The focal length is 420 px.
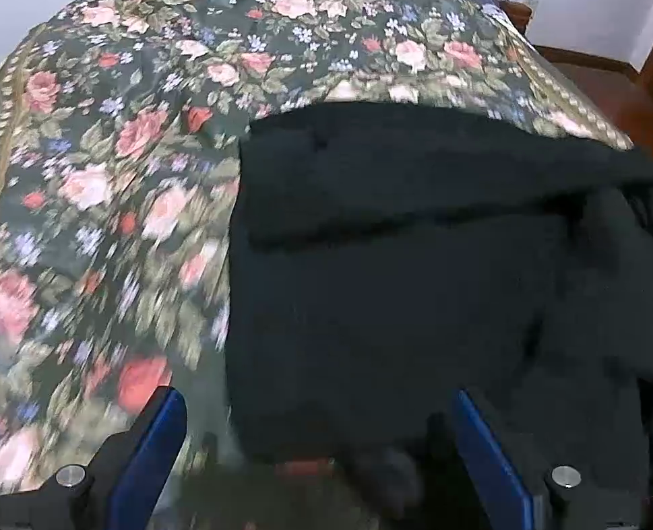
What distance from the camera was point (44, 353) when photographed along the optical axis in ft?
0.887

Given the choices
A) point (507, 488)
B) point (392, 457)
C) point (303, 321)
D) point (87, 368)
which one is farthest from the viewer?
point (87, 368)

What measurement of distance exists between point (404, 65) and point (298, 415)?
1.427 ft

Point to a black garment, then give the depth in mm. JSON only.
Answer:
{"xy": [426, 267], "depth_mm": 188}

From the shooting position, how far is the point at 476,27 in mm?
466

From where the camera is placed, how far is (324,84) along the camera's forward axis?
37.7 centimetres

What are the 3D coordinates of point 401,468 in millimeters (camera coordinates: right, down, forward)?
(29, 77, 142)

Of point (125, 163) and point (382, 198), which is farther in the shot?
point (125, 163)

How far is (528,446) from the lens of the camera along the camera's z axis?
0.078 m

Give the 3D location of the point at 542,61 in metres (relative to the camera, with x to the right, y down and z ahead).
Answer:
(0.305, -0.291, 0.478)

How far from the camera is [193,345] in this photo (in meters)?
0.187

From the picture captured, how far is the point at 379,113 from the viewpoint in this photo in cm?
24.6

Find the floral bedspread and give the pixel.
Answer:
(102, 226)

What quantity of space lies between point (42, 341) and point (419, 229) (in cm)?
29.6

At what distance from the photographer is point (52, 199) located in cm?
32.2

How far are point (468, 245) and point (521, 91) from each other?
0.334m

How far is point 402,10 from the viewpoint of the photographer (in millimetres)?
465

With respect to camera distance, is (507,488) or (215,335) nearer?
(507,488)

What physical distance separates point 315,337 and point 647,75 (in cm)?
241.9
